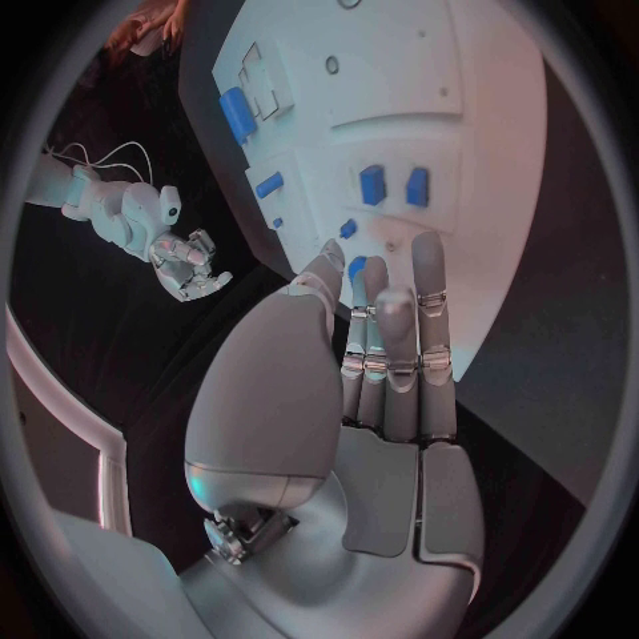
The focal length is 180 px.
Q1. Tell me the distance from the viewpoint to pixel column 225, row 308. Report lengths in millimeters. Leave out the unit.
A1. 1054

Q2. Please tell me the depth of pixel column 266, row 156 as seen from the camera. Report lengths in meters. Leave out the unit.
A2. 0.224

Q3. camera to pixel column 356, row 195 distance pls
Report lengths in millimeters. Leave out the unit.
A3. 156

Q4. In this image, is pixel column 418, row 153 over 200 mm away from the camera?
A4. nope

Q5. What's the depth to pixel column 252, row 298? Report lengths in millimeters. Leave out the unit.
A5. 1028

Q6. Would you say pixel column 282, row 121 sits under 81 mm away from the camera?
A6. nope

